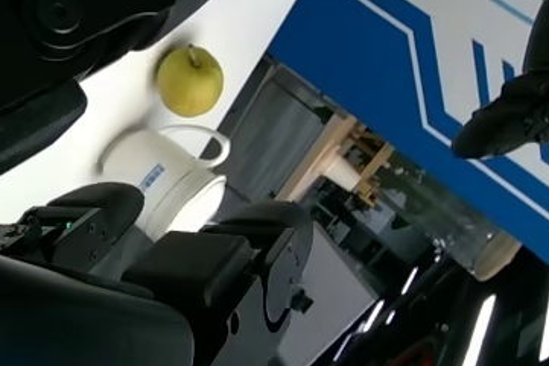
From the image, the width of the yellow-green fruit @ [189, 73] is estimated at 6.2 centimetres.
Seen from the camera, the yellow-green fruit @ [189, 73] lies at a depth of 54.9 centimetres.
